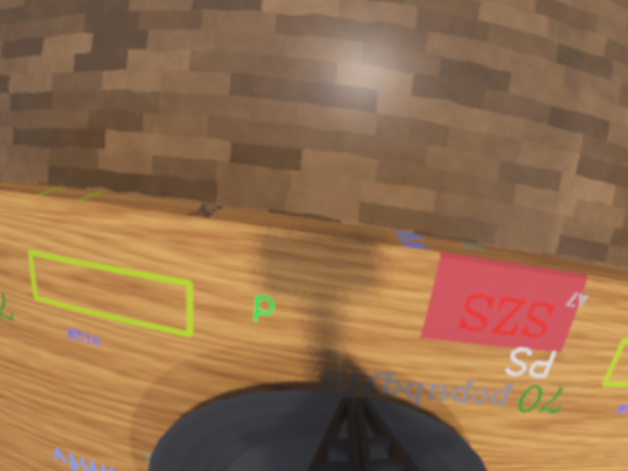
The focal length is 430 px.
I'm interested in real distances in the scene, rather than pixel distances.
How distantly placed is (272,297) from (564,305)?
157 millimetres

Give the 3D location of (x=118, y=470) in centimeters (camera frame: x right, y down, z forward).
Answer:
(-15.1, 18.0, 27.2)

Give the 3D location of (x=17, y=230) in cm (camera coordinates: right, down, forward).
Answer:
(-18.2, -0.4, 22.0)

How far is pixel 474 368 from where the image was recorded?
217 mm

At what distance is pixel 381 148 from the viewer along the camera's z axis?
0.930 metres

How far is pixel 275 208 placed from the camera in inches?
39.02

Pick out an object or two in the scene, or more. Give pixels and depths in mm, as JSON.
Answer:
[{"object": "plate", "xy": [262, 462], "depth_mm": 246}]

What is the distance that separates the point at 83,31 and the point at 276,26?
0.511 m

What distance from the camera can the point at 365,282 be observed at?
208 millimetres

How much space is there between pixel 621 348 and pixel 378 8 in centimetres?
84.9

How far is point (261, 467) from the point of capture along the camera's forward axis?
247 millimetres

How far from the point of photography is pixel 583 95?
2.757 ft

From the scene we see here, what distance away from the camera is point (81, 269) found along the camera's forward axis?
0.222m

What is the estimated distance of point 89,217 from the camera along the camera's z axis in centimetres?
21.2
